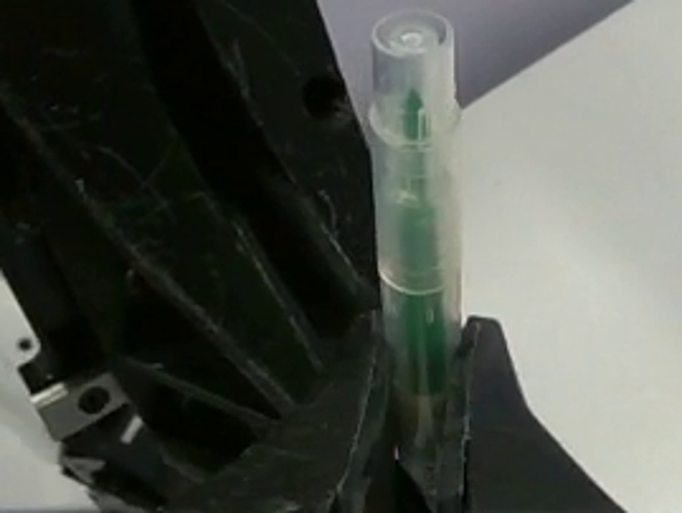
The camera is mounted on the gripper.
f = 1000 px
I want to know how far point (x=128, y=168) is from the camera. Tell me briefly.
Maybe 15.6 cm.
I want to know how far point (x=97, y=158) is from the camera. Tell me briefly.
Maybe 15.5 cm.
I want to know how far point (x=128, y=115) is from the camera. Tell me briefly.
Maybe 15.6 cm.
